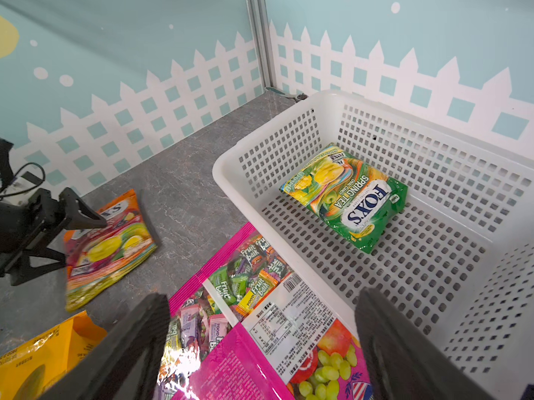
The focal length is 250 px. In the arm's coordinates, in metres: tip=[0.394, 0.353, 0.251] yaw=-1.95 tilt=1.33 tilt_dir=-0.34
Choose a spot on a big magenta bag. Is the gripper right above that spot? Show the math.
Big magenta bag: at (231, 371)
Going straight down, the gripper lands: below the image
Error right in the image ≈ -0.062 m
Error up in the image ≈ 0.026 m
Image right, in the arm's axes = (cos(yaw), sin(yaw)) = (cos(-1.95), sin(-1.95)) = (-0.370, -0.929)
Image up, in the arm's axes = (-sin(yaw), cos(yaw)) = (0.929, -0.370)
Move = error right × image right + error up × image up = -0.062 × (-0.370, -0.929) + 0.026 × (0.929, -0.370) = (0.047, 0.048) m
Goal = tip + move = (0.394, 0.353) + (0.047, 0.048) = (0.441, 0.401) m
Distance to move = √(0.047² + 0.048²) = 0.067 m
Lined up (within 0.02 m)? 0.067 ≥ 0.02, so no
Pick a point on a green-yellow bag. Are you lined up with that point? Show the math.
Green-yellow bag: at (347, 195)
Going straight down, the gripper lands: below the image
Error right in the image ≈ 0.099 m
Error up in the image ≈ 0.231 m
Image right, in the arm's axes = (cos(yaw), sin(yaw)) = (cos(-1.95), sin(-1.95)) = (-0.370, -0.929)
Image up, in the arm's axes = (-sin(yaw), cos(yaw)) = (0.929, -0.370)
Move = error right × image right + error up × image up = 0.099 × (-0.370, -0.929) + 0.231 × (0.929, -0.370) = (0.178, -0.177) m
Goal = tip + move = (0.394, 0.353) + (0.178, -0.177) = (0.572, 0.176) m
Distance to move = √(0.178² + (-0.177)²) = 0.251 m
Lined up (within 0.02 m)? 0.251 ≥ 0.02, so no
